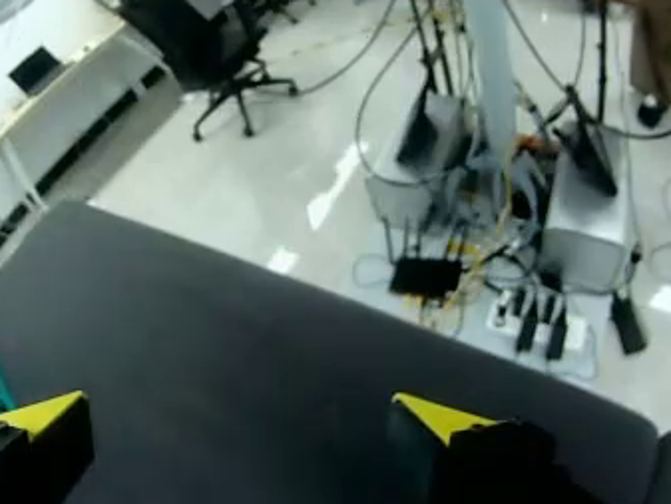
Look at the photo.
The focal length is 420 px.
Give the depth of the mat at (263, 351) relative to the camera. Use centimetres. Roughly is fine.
The mat at (263, 351) sits about 45 centimetres away.

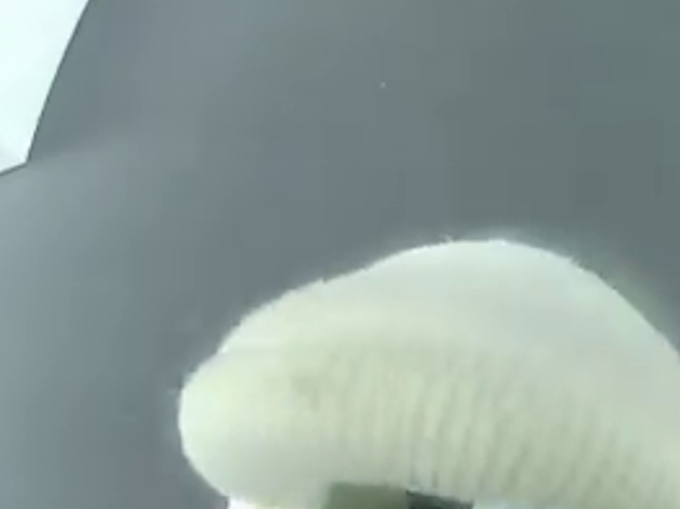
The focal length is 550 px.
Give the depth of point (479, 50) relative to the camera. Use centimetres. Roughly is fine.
Point (479, 50) sits about 17 centimetres away.

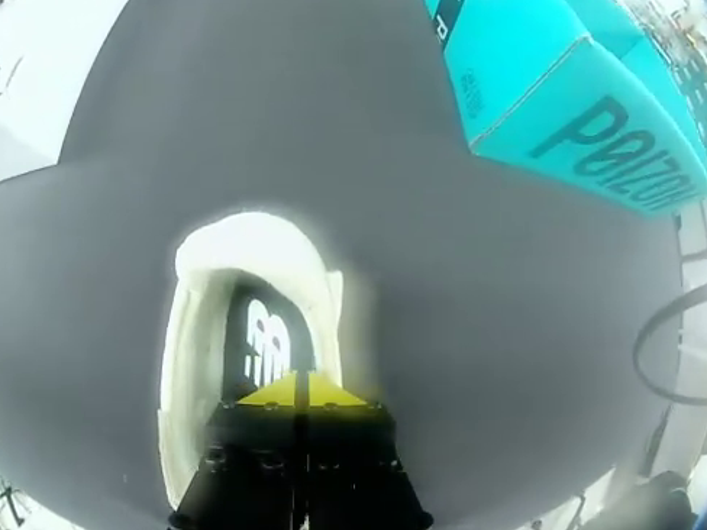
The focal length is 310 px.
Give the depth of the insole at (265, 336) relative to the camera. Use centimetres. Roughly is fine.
The insole at (265, 336) sits about 13 centimetres away.

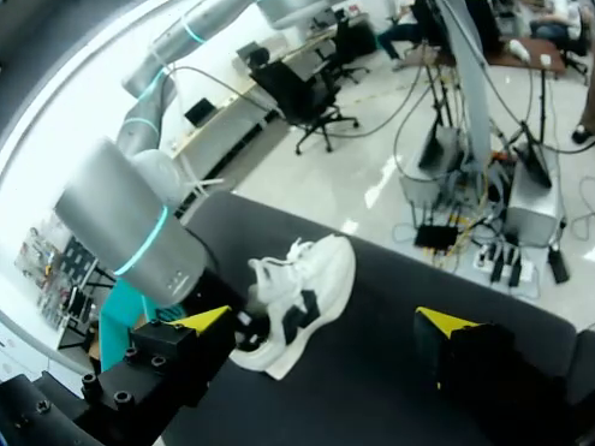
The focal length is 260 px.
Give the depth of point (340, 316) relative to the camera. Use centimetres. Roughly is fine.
Point (340, 316) sits about 41 centimetres away.

